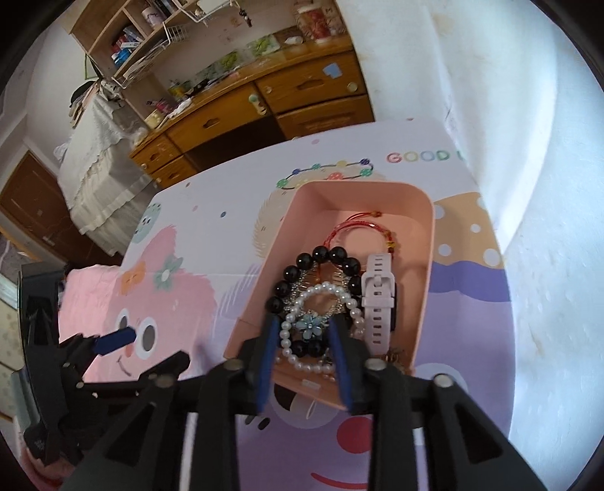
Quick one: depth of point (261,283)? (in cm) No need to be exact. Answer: around 19 cm
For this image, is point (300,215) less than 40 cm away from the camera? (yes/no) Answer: yes
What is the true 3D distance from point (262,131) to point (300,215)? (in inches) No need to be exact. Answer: around 31 in
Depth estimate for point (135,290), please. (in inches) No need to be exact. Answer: around 14 in
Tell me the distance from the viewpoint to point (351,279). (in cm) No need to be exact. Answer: around 17 cm
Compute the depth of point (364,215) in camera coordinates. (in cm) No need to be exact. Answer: around 23 cm
